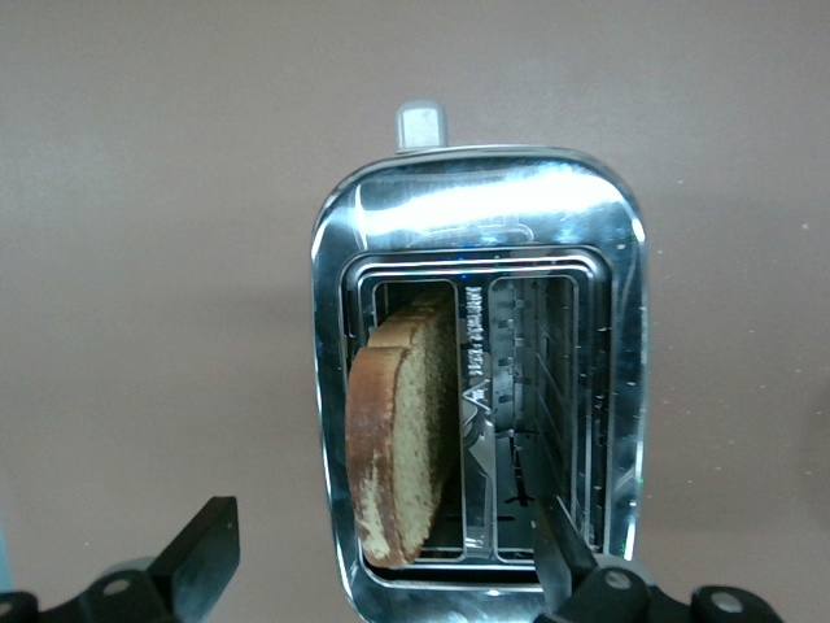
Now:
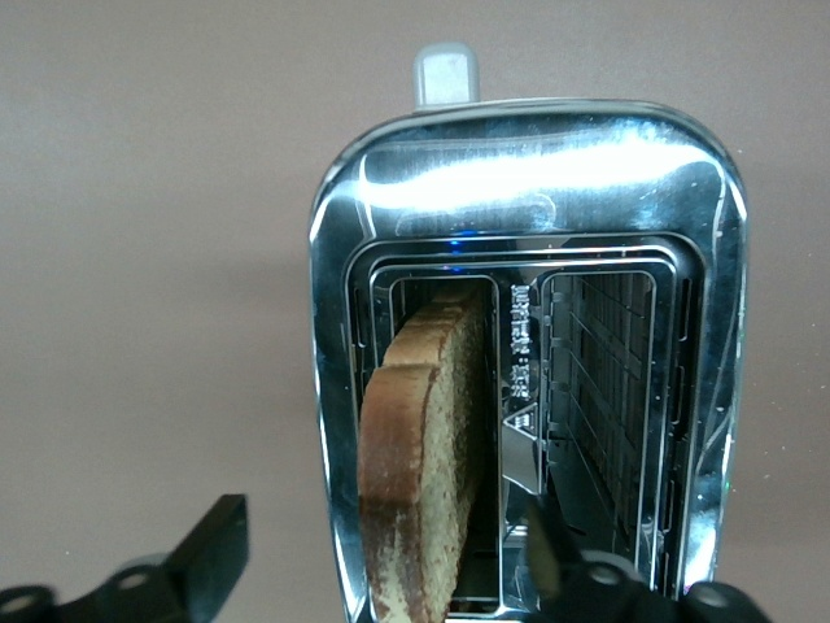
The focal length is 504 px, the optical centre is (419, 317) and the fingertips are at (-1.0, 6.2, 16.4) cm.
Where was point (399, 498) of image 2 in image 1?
[376, 441]
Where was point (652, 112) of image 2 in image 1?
[568, 156]
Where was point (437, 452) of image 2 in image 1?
[409, 415]
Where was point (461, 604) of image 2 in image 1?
[433, 552]
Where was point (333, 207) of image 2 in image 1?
[331, 227]
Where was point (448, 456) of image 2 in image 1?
[420, 424]
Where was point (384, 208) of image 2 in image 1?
[369, 227]
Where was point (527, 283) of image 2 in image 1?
[479, 285]
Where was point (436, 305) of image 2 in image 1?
[413, 307]
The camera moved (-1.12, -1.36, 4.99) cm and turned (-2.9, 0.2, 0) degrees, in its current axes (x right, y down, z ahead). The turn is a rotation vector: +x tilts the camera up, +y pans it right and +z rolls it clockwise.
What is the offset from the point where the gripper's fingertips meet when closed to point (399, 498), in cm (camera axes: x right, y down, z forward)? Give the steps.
Same point in image 1: (376, 441)
Lens distortion: small
Without the rotation = (376, 441) rotated by (2.9, -0.2, 0) degrees = (375, 414)
Parallax in y = 414 - 498 = -84 px
Pixels from centre = 414 - 317 = 97 px
Depth = (focal length * move down - pixels from centre * move ahead) / parallax = (504 * (-1.36) - 97 * 4.99) / (-84) = (-685.44 - 484.03) / (-84) = -1169.47 / (-84) = 13.9 cm
Right of the camera = (x - centre x) * depth / focal length = (399 - 419) * 13.9 / 504 = -0.6 cm
Down from the camera = (y - centre y) * depth / focal length = (498 - 317) * 13.9 / 504 = 5.0 cm
Offset = (right, down, depth) - fingertips = (-0.6, 5.0, 13.9) - (-1.0, 6.2, 16.4) = (0.4, -1.2, -2.5) cm
Would closing now pinch that exact spot? maybe
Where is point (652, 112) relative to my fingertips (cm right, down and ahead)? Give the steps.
Same point in image 1: (568, 156)
Lens distortion: small
Without the rotation = (568, 156) rotated by (2.9, -0.2, 0) degrees = (569, 128)
Parallax in x = 569 - 652 = -83 px
Pixels from centre = 569 - 419 = 150 px
Depth = (focal length * move right - pixels from centre * move ahead) / parallax = (504 * (-1.12) - 150 * 4.99) / (-83) = (-564.48 - 748.5) / (-83) = -1312.98 / (-83) = 15.8 cm
Right of the camera = (x - centre x) * depth / focal length = (652 - 419) * 15.8 / 504 = 7.3 cm
Down from the camera = (y - centre y) * depth / focal length = (112 - 317) * 15.8 / 504 = -6.4 cm
Offset = (right, down, depth) - fingertips = (7.3, -6.4, 15.8) - (-1.0, 6.2, 16.4) = (8.3, -12.6, -0.6) cm
Would closing now pinch that exact spot? no
